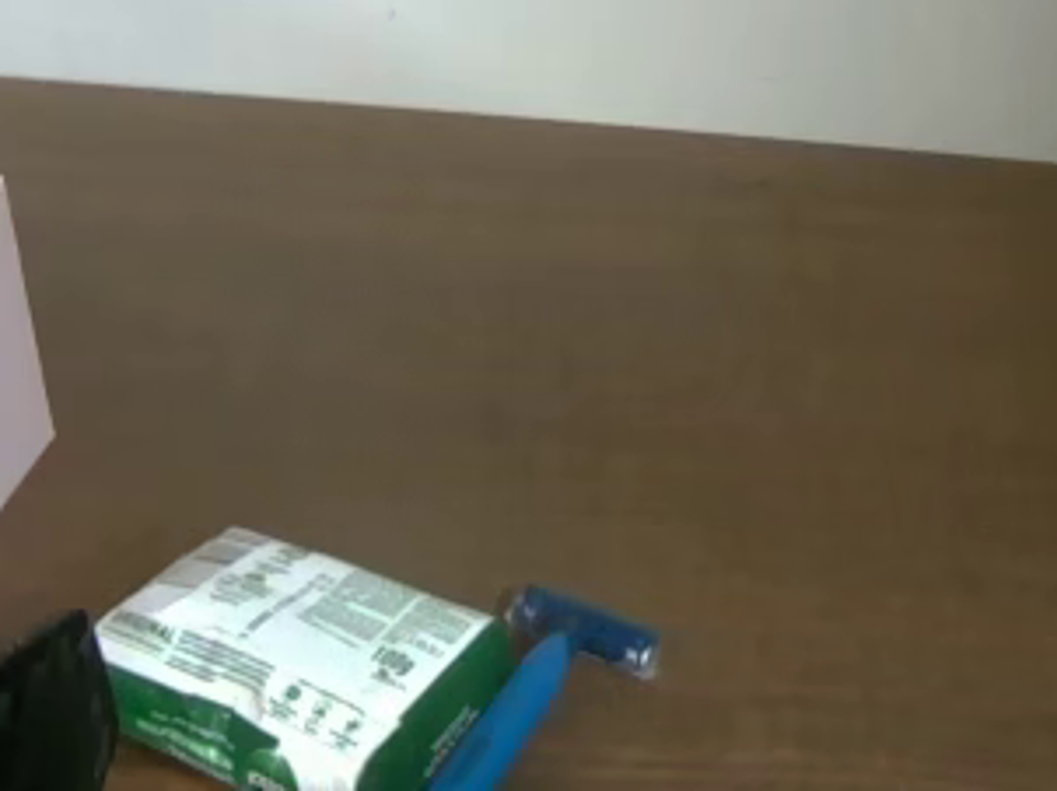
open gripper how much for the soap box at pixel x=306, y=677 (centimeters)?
5.4 cm
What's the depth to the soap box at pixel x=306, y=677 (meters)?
0.248 m
